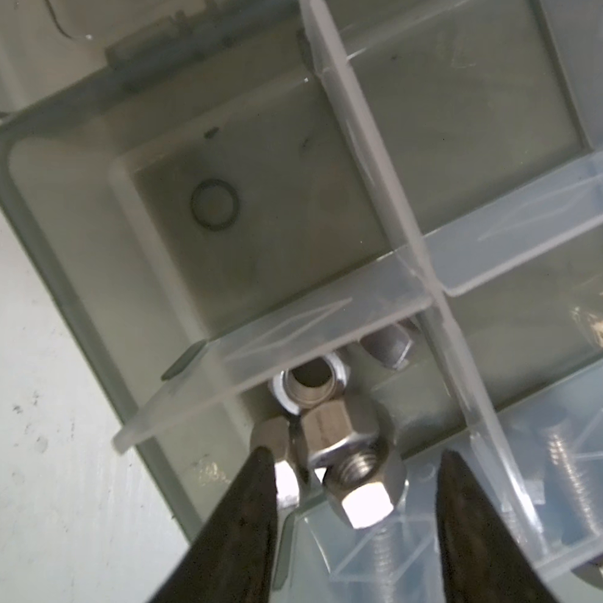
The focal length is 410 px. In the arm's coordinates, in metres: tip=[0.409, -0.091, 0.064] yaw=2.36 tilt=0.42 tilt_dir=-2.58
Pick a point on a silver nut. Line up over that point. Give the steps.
Silver nut: pixel (365, 481)
Where the gripper would land: (350, 416)
Gap right in the image ≈ 0.004 m
Gap up in the image ≈ -0.017 m
Image right, in the arm's axes = (cos(yaw), sin(yaw)) = (cos(2.36), sin(2.36)) = (-0.710, 0.704)
Image up, in the arm's axes = (-sin(yaw), cos(yaw)) = (-0.704, -0.710)
Move = gap right × image right + gap up × image up = 0.004 × (-0.710, 0.704) + (-0.017) × (-0.704, -0.710) = (0.009, 0.015) m
Target = tip + move = (0.409, -0.091) + (0.009, 0.015) = (0.418, -0.076) m
Distance to move = √(0.009² + 0.015²) = 0.017 m
Lined up before moving (within 0.02 m)? 0.017 < 0.02, so yes
